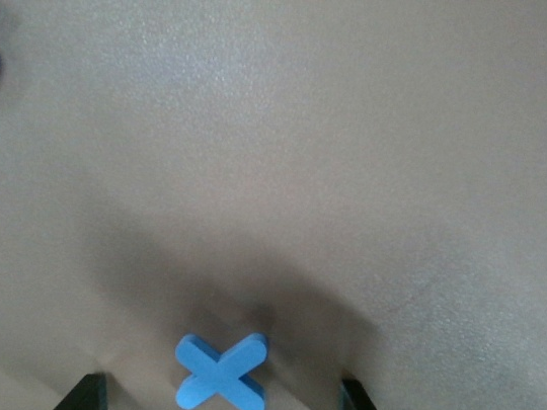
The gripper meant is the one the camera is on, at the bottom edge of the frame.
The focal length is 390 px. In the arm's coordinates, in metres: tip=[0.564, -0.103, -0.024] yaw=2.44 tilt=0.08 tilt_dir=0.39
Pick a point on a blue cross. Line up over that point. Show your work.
Blue cross: at (218, 374)
Going straight down, the gripper lands at: (222, 395)
Gap right in the picture ≈ 0.001 m
Gap up in the picture ≈ 0.022 m
Picture right, in the arm's axes = (cos(yaw), sin(yaw)) = (cos(2.44), sin(2.44)) = (-0.764, 0.645)
Picture up, in the arm's axes = (-sin(yaw), cos(yaw)) = (-0.645, -0.764)
Move = gap right · picture right + gap up · picture up = 0.001 · (-0.764, 0.645) + 0.022 · (-0.645, -0.764) = (-0.015, -0.016) m
New position = tip + move = (0.564, -0.103) + (-0.015, -0.016) = (0.549, -0.119) m
Distance to move = √((-0.015)² + (-0.016)²) = 0.022 m
Lined up to begin with (within 0.02 m)? 0.022 ≥ 0.02, so no
